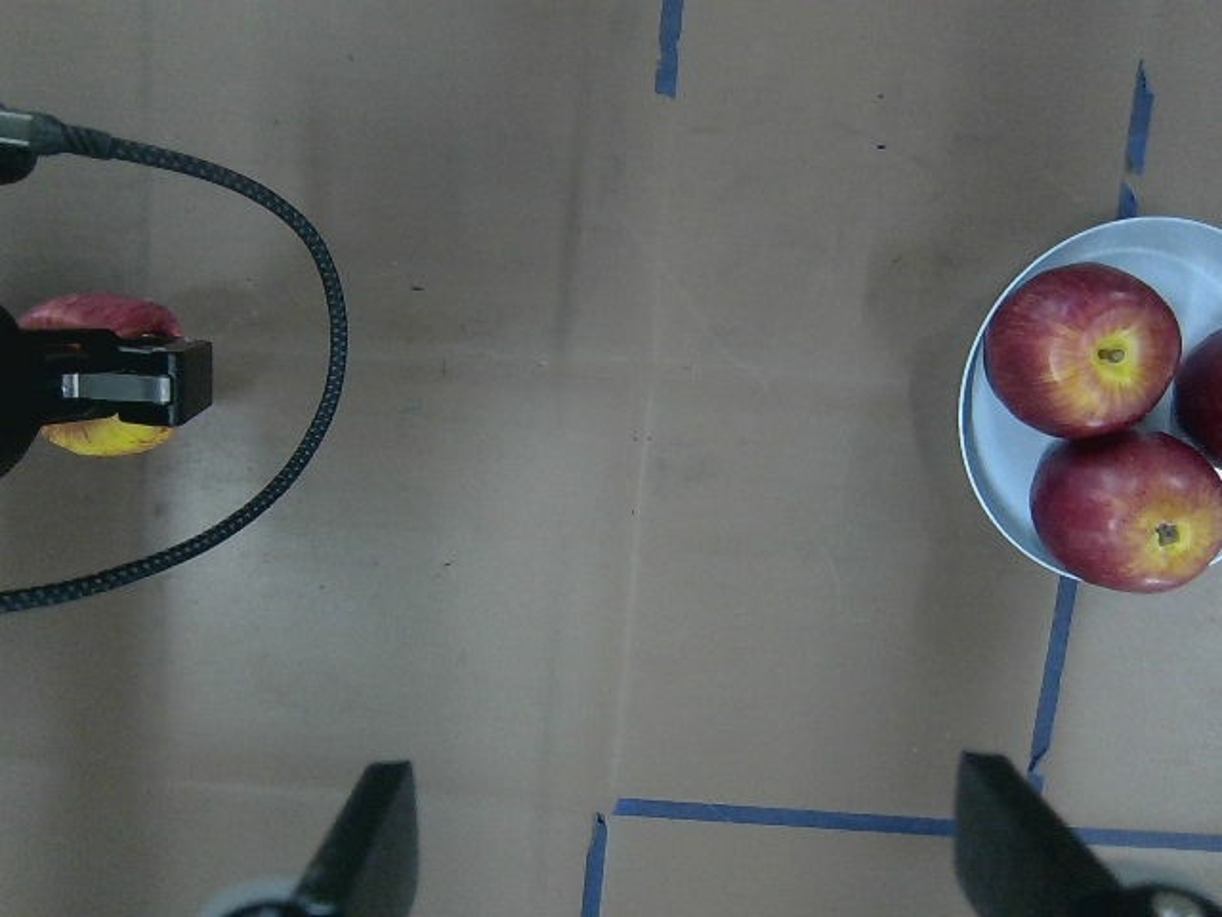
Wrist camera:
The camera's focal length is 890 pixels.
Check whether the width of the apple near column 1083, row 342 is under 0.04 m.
No
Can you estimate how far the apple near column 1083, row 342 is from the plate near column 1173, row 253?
10.8 cm
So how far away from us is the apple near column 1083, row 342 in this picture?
38.4 cm
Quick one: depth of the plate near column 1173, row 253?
44.1 cm
